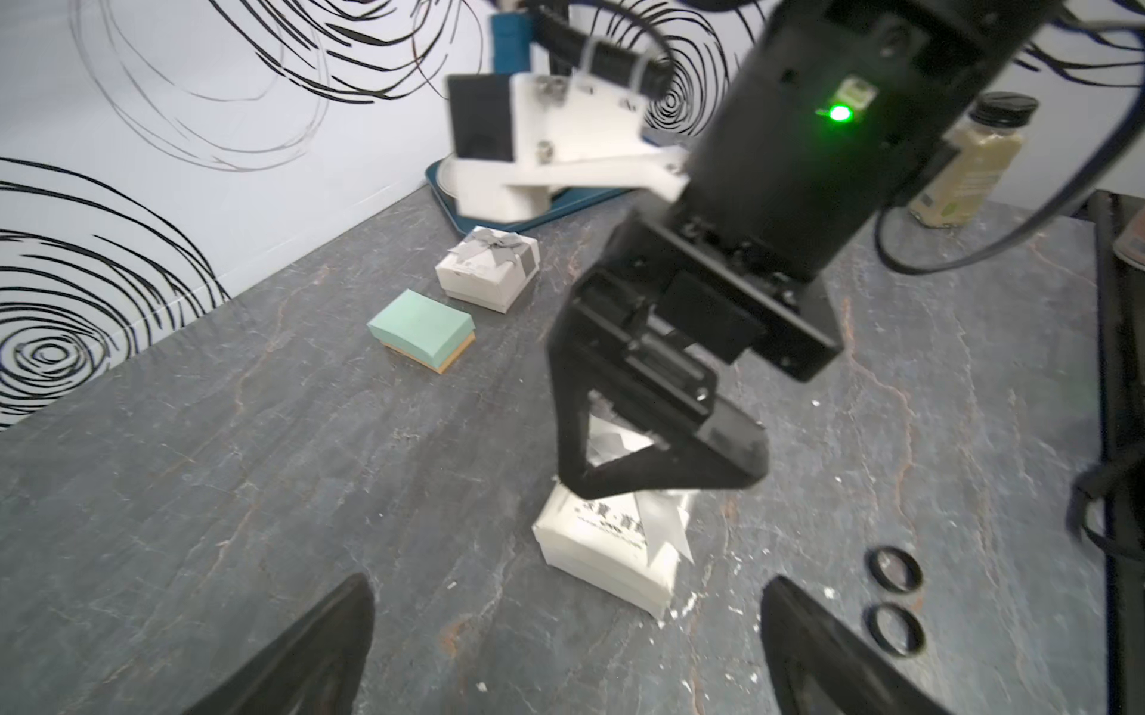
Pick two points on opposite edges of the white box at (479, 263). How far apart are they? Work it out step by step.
Actual span ≈ 8.3 cm
Endpoints: (448, 254), (529, 279)
Apparent span = √((529 − 448)² + (279 − 254)²) = 85 px
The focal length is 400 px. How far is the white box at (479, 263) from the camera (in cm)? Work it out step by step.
Distance = focal length × actual span ÷ apparent span = 400 × 8.3 ÷ 85 = 39.1 cm
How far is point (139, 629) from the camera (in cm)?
24.3
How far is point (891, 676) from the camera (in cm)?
6.4
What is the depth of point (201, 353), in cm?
39.3
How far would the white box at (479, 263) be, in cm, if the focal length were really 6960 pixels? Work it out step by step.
Distance = focal length × actual span ÷ apparent span = 6960 × 8.3 ÷ 85 = 679.6 cm
